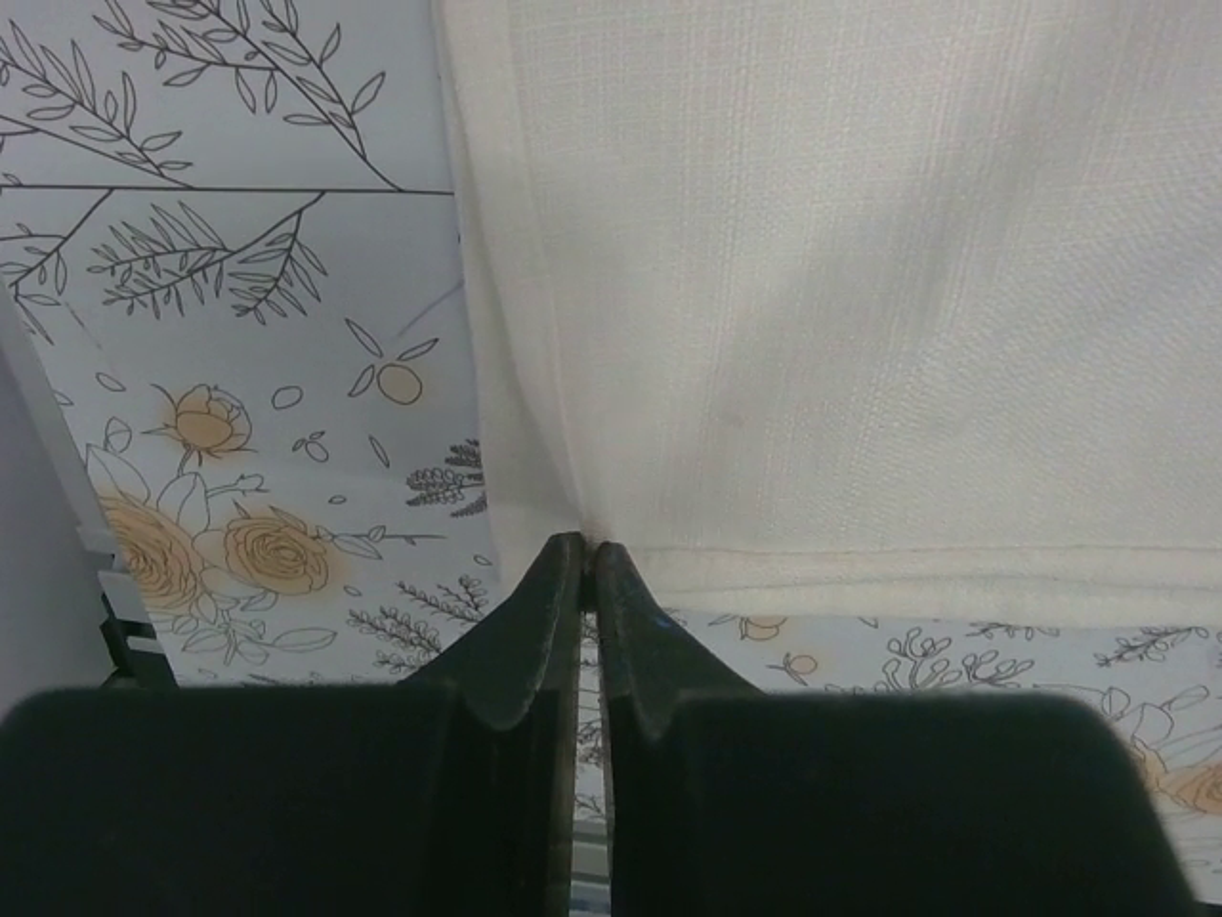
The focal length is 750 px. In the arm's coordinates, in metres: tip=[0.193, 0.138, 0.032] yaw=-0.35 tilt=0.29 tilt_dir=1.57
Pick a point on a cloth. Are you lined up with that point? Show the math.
Cloth: pixel (846, 285)
Going straight down, the gripper lands at: (597, 507)
Error right in the picture ≈ 0.043 m
Error up in the picture ≈ 0.053 m
Picture right, in the arm's axes = (cos(yaw), sin(yaw)) = (cos(-0.35), sin(-0.35)) = (0.939, -0.343)
Picture up, in the arm's axes = (-sin(yaw), cos(yaw)) = (0.343, 0.939)
Move = error right × picture right + error up × picture up = 0.043 × (0.939, -0.343) + 0.053 × (0.343, 0.939) = (0.059, 0.035) m
New position = tip + move = (0.193, 0.138) + (0.059, 0.035) = (0.252, 0.173) m
Distance to move = √(0.059² + 0.035²) = 0.069 m
Lined up (within 0.02 m)? 0.069 ≥ 0.02, so no
